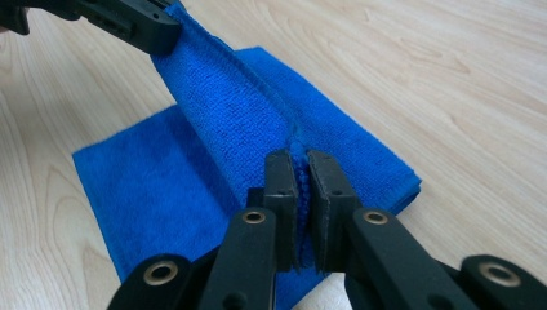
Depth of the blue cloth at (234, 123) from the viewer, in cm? 11.4 cm
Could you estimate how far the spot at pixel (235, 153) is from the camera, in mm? 109 mm
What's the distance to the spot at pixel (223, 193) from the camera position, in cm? 16.4 cm
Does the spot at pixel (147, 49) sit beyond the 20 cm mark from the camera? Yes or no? No
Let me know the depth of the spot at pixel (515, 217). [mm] 152 mm
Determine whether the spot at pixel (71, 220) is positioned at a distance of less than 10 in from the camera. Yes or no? Yes
